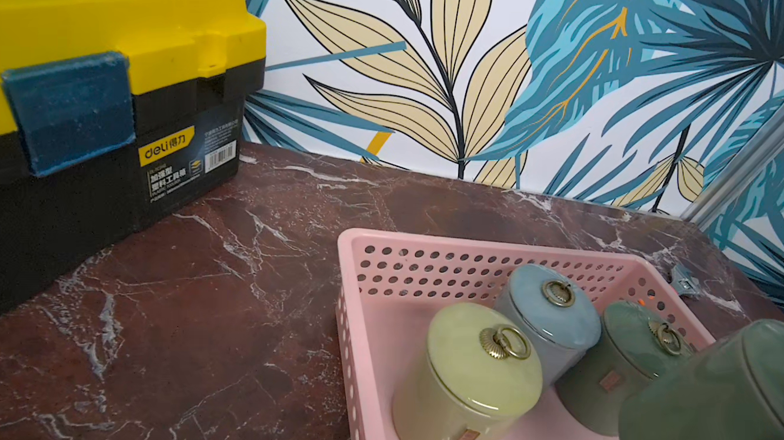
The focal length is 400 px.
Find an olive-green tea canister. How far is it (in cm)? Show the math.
Pixel: (473, 386)
Edges: (416, 366), (517, 417)
Apparent span = √((517 − 416)² + (417 − 366)²) = 113 px
Physical span ≈ 6.6 cm
Distance from the camera = focal length × physical span / apparent span = 400 × 6.6 / 113 = 23.4 cm
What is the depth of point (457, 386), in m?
0.23
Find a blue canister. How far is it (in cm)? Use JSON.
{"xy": [543, 302], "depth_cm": 30.3}
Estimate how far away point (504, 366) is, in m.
0.24
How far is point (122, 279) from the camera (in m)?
0.31
